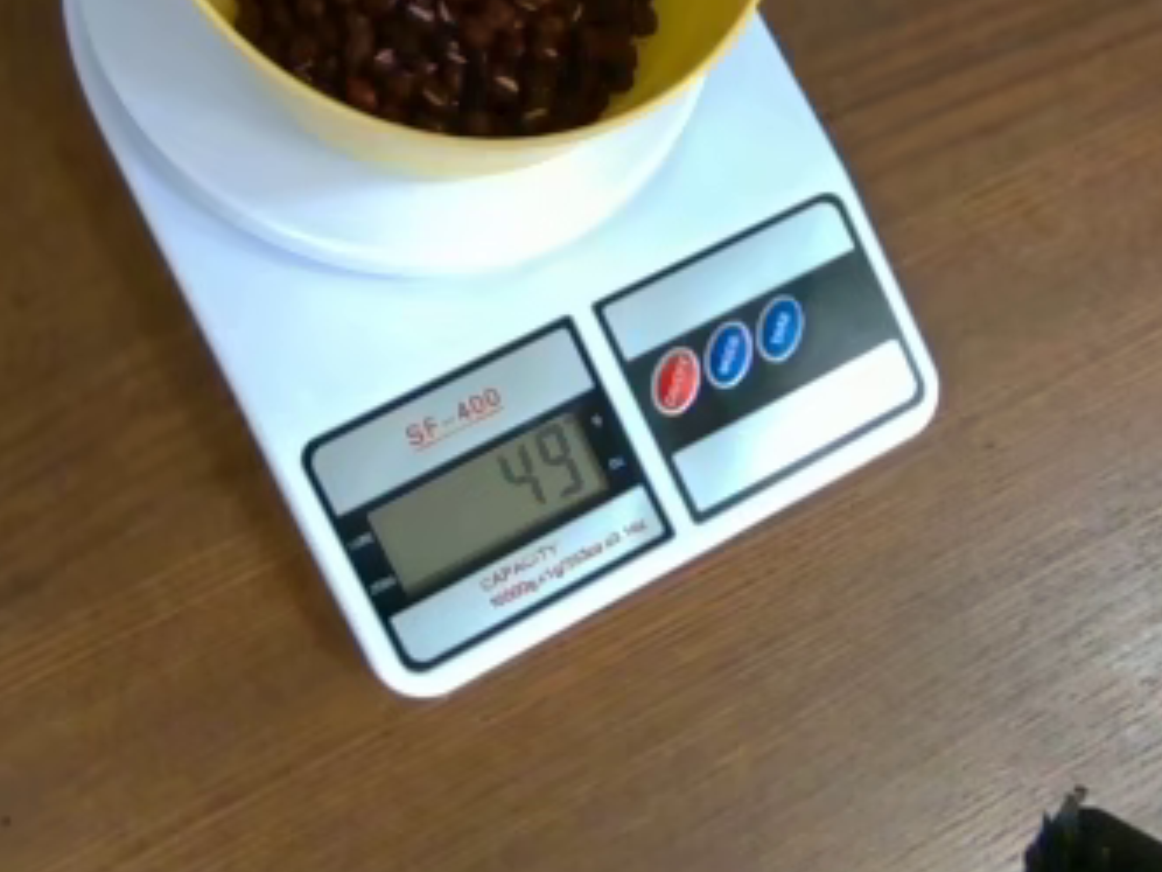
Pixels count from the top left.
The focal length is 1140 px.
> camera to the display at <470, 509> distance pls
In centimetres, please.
25.1
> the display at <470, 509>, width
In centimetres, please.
2.0
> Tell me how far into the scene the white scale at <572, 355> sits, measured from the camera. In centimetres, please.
25.7
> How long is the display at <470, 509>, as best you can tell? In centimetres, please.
5.2
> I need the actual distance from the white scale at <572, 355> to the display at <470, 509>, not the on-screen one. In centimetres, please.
4.2
